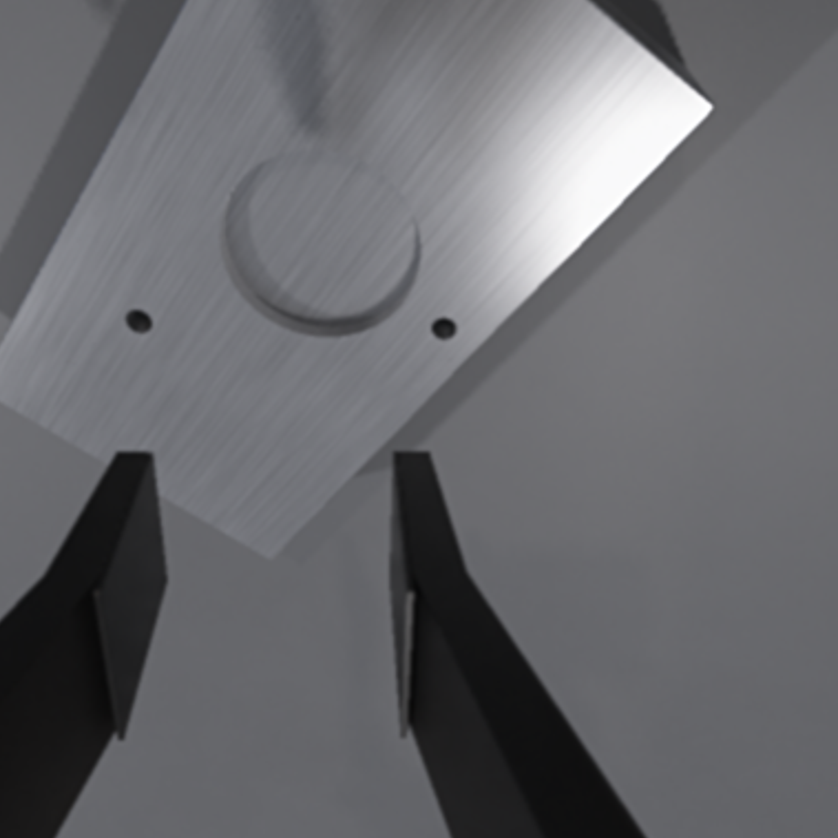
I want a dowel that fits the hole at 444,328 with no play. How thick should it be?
0.6 centimetres

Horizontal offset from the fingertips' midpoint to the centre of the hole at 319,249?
0.9 centimetres

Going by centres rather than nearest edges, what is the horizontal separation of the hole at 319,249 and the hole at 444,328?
3.7 centimetres

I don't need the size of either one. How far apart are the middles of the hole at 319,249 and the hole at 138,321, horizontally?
5.4 centimetres

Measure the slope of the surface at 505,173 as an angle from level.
0 degrees

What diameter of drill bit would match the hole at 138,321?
0.7 centimetres

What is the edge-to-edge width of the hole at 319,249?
4.9 centimetres

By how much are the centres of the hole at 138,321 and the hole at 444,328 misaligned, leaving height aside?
7.9 centimetres

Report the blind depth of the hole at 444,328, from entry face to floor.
0.9 centimetres

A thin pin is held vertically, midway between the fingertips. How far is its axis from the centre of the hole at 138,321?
6.2 centimetres

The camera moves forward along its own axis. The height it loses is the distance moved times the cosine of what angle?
36 degrees

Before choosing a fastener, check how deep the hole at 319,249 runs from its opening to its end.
0.6 centimetres

